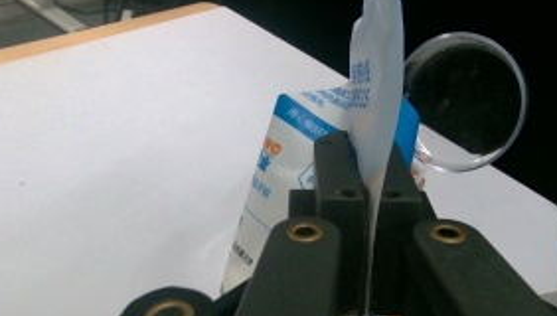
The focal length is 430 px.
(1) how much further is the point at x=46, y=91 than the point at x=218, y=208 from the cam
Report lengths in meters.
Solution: 0.053 m
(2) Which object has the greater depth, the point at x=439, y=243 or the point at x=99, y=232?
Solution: the point at x=99, y=232
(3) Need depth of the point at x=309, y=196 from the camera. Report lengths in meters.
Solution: 0.098 m
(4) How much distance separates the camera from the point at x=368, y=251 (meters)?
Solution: 0.086 m
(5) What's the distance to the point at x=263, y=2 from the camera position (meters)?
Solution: 1.385 m
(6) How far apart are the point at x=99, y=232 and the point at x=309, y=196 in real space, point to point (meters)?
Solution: 0.238 m
